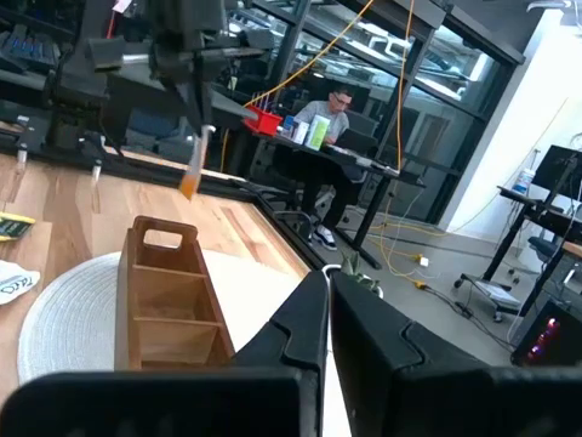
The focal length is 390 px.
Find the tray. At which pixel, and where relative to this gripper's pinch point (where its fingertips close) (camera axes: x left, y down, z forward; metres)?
[170, 306], offset (0.131, 0.068, 0.278)

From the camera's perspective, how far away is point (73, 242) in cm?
44.6

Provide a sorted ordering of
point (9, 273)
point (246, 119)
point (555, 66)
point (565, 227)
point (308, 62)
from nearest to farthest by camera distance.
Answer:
point (9, 273) < point (246, 119) < point (565, 227) < point (308, 62) < point (555, 66)

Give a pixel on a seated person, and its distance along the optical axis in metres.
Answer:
(336, 107), 3.417 metres

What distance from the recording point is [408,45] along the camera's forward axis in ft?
13.07

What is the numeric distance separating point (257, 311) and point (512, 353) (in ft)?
8.92

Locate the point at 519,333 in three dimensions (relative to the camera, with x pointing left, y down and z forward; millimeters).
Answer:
(-1565, 785, 2649)

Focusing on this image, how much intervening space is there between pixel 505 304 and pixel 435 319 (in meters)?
0.75

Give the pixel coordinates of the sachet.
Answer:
(192, 170)

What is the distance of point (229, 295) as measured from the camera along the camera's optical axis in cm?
45.9

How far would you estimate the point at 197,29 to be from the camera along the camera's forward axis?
0.36m

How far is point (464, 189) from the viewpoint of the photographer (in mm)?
4958

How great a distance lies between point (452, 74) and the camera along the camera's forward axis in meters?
4.66

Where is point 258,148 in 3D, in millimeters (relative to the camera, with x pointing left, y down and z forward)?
(266, -578, 3254)

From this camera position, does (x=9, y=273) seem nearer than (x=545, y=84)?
Yes

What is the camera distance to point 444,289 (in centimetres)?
324.0

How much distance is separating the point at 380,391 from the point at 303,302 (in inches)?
0.99

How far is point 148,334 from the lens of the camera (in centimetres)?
31.1

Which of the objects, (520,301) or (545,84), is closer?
(520,301)

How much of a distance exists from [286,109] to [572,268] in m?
2.51
